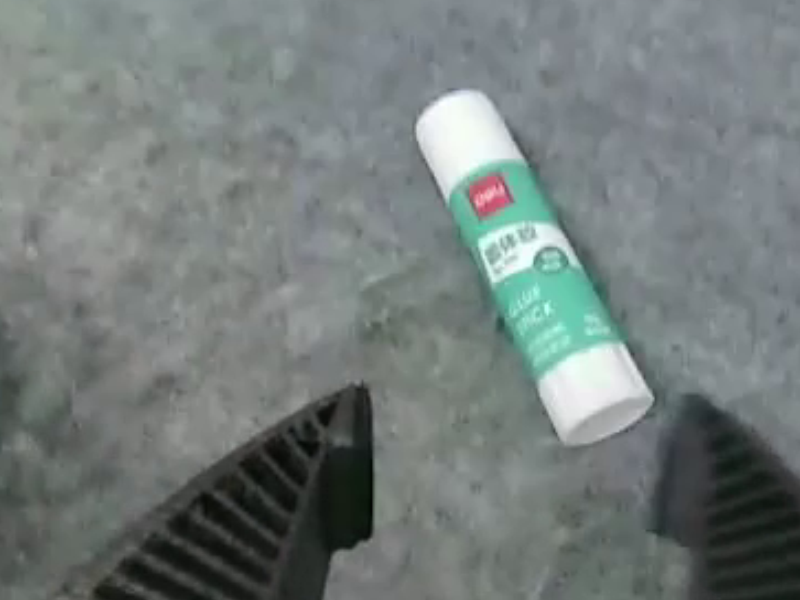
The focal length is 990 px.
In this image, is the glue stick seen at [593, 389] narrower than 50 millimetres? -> yes
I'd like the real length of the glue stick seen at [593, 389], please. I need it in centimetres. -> Best guess, 8.8 centimetres.
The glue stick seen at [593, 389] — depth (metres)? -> It's roughly 0.192 metres from the lens.
